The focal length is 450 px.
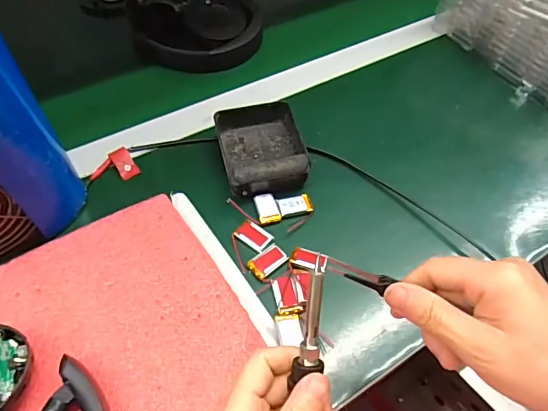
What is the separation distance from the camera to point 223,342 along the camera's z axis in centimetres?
34.5

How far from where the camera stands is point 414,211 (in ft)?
1.44

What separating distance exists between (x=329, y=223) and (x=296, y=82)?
0.19m

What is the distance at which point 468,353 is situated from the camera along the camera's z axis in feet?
0.75

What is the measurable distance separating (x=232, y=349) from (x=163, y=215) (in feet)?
0.45

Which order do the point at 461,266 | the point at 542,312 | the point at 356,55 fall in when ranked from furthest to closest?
1. the point at 356,55
2. the point at 461,266
3. the point at 542,312

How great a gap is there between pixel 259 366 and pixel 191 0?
49.1 cm

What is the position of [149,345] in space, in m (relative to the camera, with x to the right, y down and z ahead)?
(-0.093, 0.104, 0.342)

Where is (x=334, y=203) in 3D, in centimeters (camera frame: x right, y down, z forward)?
(5.9, -0.2, 43.7)

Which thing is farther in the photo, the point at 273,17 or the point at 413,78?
the point at 273,17

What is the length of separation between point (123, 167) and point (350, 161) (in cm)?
22.6

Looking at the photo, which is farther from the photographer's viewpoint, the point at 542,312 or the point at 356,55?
the point at 356,55

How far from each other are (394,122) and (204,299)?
296 millimetres

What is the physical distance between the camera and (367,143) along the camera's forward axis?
48.8 centimetres

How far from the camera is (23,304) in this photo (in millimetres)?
356

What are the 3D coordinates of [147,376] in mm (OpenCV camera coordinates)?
(-90, 123, 330)

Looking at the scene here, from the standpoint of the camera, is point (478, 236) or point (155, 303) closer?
point (155, 303)

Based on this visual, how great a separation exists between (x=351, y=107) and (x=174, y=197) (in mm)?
225

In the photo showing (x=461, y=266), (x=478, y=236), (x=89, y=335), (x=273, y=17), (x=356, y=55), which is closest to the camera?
(x=461, y=266)

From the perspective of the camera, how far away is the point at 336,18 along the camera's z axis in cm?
63.4

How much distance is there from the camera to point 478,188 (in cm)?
45.6

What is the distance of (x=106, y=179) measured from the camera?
17.20 inches

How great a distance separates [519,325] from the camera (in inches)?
8.67
